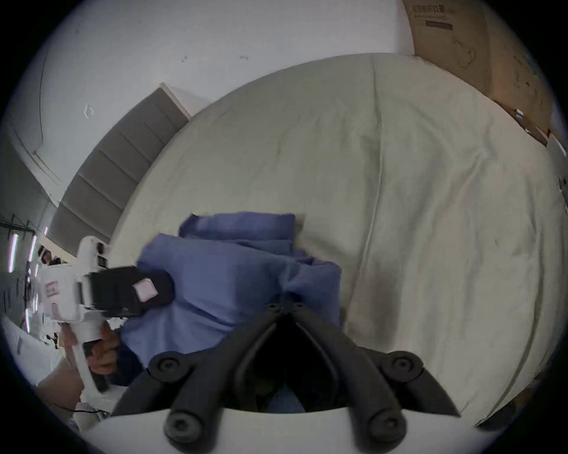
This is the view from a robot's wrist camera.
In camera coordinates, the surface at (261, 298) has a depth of 12 centimeters.
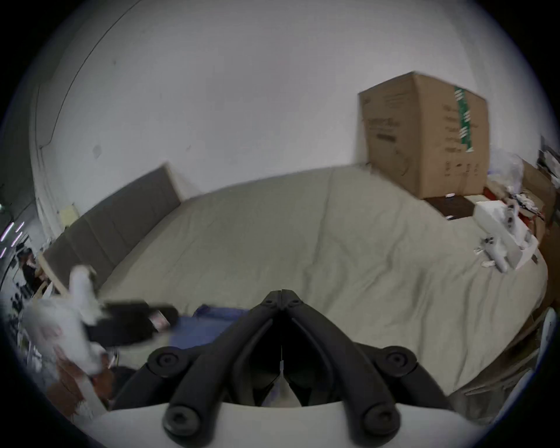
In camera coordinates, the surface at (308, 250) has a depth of 43 centimeters.
